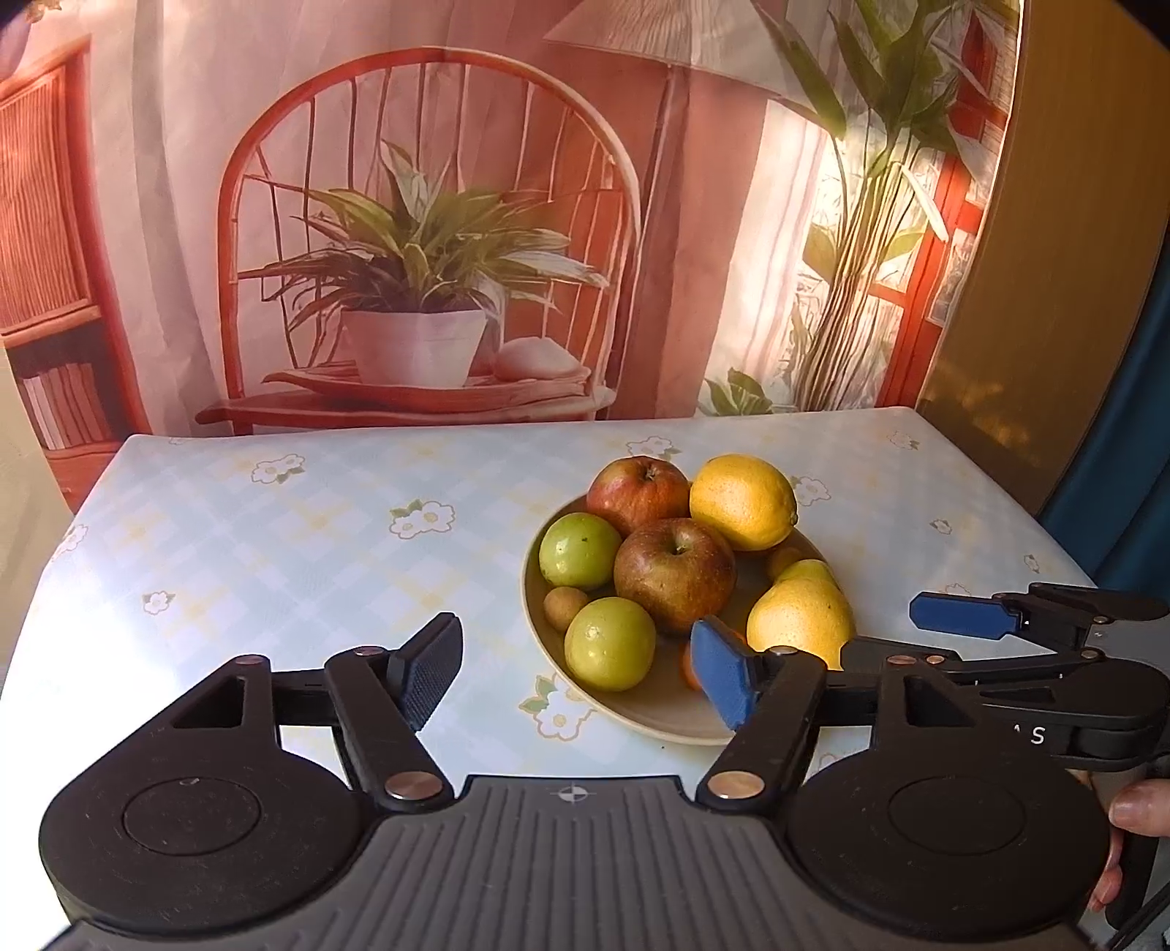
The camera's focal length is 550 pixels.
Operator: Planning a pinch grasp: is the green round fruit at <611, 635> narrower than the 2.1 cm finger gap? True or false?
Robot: False
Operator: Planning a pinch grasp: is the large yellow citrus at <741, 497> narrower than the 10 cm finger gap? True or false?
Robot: True
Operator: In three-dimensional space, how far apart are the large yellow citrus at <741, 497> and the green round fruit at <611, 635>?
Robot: 10.6 cm
